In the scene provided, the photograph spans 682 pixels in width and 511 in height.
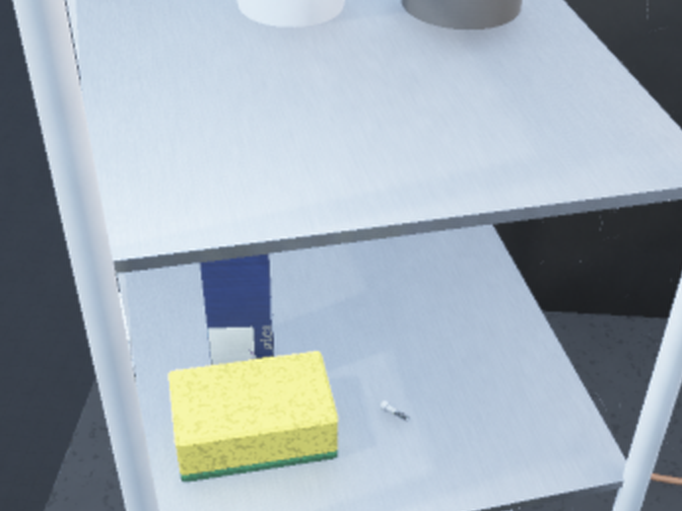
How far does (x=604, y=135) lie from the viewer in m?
0.47

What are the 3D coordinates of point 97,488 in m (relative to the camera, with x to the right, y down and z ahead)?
(-0.202, 0.194, 0.830)

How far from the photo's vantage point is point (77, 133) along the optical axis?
1.138ft

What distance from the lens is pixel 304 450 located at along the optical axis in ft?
1.86

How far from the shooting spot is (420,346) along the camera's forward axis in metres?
0.65

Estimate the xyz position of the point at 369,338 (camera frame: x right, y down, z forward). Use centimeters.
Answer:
(1.9, 5.5, 66.0)

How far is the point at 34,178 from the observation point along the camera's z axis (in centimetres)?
286.2

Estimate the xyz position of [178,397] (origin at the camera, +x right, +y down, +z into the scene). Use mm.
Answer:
(-93, 81, 571)

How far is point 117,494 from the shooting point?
82.5 cm

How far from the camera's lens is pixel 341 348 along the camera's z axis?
2.141 ft

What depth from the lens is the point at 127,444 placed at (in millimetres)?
443

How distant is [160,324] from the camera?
67.0 cm
